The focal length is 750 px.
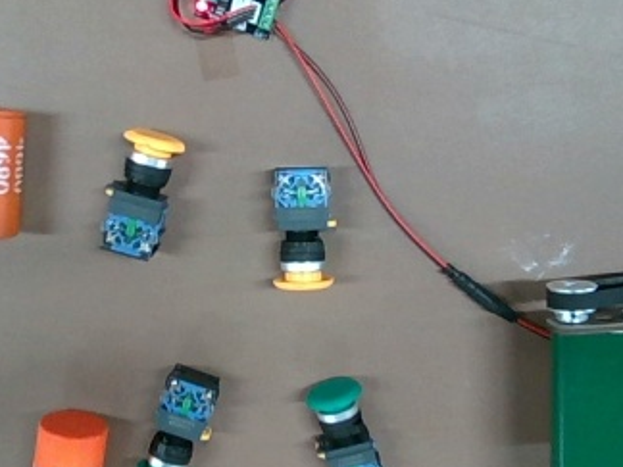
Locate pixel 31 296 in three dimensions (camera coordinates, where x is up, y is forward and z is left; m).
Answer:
(-0.043, 0.495, 0.191)

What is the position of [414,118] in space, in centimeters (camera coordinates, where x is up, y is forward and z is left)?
(7.3, 48.6, -6.5)

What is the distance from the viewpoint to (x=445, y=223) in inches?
19.55

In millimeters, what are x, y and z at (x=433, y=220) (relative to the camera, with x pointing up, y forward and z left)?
(8, 496, -79)

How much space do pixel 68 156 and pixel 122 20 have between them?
9.4 cm

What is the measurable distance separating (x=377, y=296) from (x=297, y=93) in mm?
144

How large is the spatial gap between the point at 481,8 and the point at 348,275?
0.187 meters

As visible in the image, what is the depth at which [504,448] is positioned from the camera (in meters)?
0.521

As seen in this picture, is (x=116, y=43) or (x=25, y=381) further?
(x=25, y=381)

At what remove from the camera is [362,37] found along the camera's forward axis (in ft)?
1.566

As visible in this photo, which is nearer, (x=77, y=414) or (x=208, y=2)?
(x=208, y=2)

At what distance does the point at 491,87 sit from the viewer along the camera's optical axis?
0.484 m

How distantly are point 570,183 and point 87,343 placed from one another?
0.339 meters

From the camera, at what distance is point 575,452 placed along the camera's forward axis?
45.1 cm

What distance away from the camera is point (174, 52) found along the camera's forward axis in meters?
0.475

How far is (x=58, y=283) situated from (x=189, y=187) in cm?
11.1

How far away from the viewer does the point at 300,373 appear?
510 mm

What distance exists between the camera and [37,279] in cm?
49.4

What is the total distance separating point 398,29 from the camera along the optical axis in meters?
0.477

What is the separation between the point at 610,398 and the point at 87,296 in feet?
1.106
